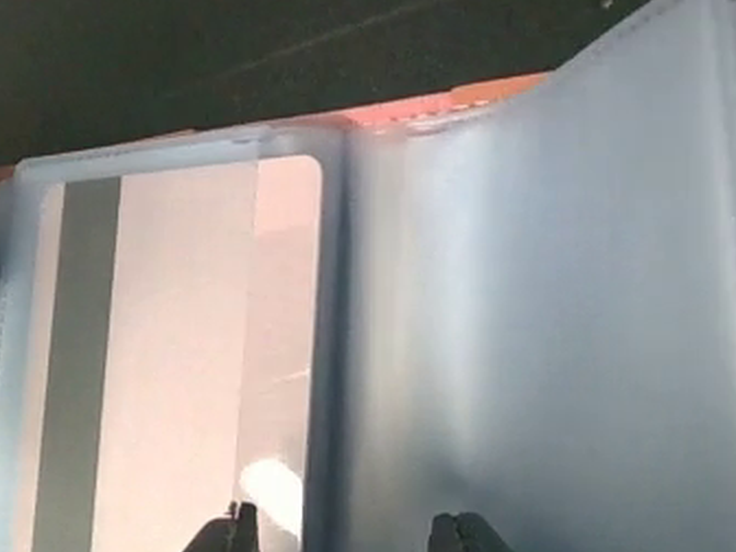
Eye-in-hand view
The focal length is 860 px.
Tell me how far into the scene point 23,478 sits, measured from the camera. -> I'd estimate 5in.
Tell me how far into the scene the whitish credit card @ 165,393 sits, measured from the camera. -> I'd estimate 5in.
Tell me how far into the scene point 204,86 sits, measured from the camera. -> I'd estimate 5in.
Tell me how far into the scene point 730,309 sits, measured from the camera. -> I'd estimate 3in.
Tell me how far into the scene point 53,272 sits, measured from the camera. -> I'd estimate 5in.
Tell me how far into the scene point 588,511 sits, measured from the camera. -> I'd estimate 4in.
